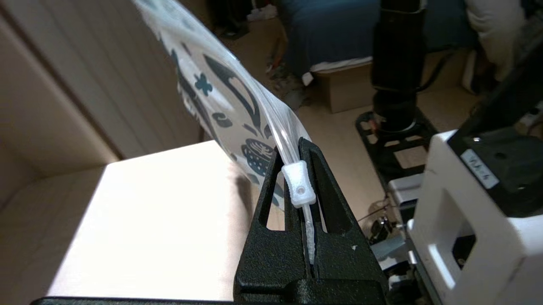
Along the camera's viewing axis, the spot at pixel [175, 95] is 1.34 meters out.
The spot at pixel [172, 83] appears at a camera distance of 1.34 meters.
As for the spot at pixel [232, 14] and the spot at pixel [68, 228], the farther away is the spot at pixel [232, 14].
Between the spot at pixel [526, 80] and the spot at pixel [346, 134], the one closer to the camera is the spot at pixel [526, 80].
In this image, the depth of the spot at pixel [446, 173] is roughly 0.28 meters.
